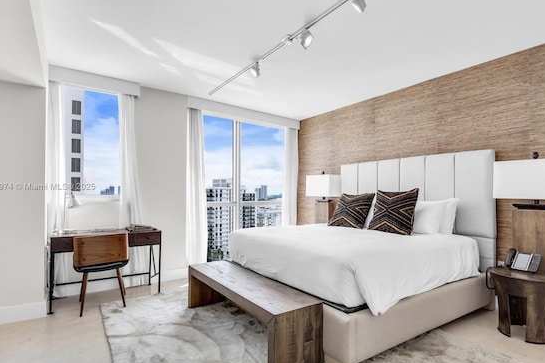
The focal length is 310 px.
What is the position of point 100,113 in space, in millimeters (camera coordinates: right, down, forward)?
(-2110, -836, 3999)

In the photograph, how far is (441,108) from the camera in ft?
11.7

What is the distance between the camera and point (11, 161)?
119 inches

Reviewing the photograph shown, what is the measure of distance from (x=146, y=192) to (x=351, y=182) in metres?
2.80

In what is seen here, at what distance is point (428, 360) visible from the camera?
210 cm

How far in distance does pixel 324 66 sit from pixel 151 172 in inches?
100

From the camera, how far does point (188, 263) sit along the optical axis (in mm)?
4542

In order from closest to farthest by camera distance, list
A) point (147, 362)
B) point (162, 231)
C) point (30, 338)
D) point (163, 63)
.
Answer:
1. point (147, 362)
2. point (30, 338)
3. point (163, 63)
4. point (162, 231)

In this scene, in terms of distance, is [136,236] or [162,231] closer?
[136,236]

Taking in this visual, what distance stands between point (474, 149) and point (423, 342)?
6.79 ft

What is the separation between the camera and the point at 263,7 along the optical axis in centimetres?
234

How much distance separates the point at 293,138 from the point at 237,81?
83.4 inches

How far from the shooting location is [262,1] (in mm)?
2275

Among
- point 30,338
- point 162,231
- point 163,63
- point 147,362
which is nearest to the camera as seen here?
point 147,362

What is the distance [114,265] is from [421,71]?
3825 mm

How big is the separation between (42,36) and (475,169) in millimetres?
4046

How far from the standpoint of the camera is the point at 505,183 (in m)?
2.61

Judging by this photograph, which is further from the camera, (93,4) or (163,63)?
(163,63)

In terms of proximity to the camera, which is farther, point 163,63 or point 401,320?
point 163,63

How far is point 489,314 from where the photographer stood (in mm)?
2913

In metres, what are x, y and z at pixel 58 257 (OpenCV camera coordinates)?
(-2.36, 0.84, 3.58)

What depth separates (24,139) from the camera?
3.08m

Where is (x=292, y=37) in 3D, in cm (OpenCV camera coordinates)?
(18, -123, 271)
